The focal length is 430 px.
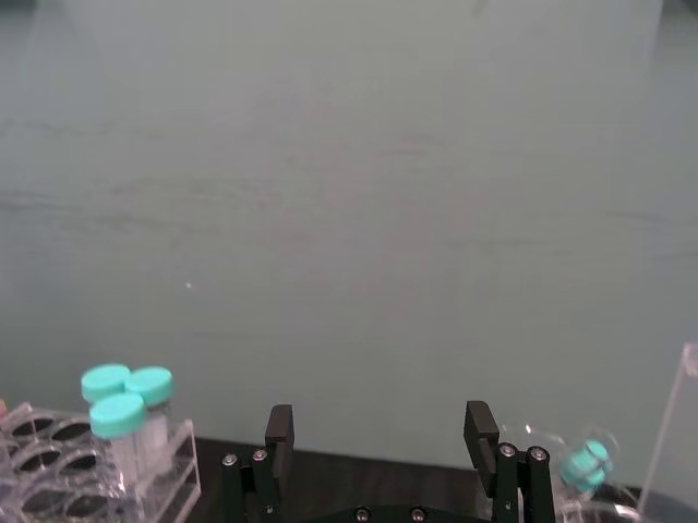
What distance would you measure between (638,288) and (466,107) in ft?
1.21

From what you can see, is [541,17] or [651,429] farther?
[651,429]

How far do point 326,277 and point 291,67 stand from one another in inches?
12.16

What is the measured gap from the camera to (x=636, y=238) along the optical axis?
1.987 feet

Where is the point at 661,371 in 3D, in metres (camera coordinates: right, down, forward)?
(0.488, 0.170, 0.664)

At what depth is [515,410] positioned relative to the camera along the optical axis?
2.332ft

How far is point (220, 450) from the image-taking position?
42.1cm

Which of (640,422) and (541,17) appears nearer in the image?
(541,17)

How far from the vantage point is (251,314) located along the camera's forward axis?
712 mm

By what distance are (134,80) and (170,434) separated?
0.52m

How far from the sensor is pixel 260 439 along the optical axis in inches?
31.08

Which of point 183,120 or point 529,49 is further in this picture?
point 183,120

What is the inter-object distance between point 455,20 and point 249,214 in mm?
391

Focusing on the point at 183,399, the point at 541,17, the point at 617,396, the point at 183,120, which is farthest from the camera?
the point at 183,399

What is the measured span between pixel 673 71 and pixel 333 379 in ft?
2.13

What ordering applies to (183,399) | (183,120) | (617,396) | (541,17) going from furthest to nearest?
(183,399) > (617,396) > (183,120) > (541,17)

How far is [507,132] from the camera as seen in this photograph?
1.907 feet

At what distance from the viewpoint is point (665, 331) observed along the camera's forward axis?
2.113 feet

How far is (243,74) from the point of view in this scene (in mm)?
599

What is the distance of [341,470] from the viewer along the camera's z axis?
405 mm

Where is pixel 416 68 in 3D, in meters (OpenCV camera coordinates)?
(0.090, -0.260, 0.570)

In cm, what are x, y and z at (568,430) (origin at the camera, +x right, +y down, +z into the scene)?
(36.9, 28.3, 71.4)

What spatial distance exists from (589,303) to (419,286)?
0.26 metres
